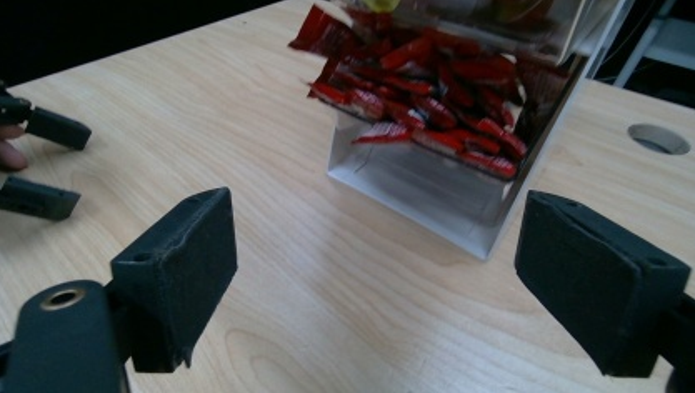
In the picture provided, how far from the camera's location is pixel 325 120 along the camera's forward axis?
1.139 feet

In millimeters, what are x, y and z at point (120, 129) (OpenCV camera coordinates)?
(-210, -63, 332)

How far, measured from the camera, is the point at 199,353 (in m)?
0.19

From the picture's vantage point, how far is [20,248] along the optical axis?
0.771 ft

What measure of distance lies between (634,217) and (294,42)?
268mm

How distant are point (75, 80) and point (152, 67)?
7.9cm

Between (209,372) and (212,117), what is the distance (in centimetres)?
24.1

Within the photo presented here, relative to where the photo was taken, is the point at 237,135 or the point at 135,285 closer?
the point at 135,285

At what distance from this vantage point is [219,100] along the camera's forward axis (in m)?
0.37

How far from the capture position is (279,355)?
0.625ft

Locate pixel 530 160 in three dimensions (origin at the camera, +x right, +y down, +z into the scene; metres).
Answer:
(0.097, -0.019, 0.192)

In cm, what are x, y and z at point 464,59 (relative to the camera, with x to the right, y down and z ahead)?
(5.3, -6.3, 16.5)

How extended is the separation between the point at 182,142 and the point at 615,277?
32.6 centimetres

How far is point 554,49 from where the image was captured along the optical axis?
0.14 meters

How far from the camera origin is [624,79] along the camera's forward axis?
4.673 feet

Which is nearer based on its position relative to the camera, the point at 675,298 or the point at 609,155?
the point at 675,298

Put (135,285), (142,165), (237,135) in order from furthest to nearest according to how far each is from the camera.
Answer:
(237,135) → (142,165) → (135,285)

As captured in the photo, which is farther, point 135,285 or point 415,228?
point 415,228

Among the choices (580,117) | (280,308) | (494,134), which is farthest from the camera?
(580,117)

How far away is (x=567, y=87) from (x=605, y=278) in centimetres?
13.6

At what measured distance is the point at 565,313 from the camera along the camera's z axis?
0.08 m

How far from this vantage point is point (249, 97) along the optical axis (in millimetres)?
375

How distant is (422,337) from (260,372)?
0.287 ft
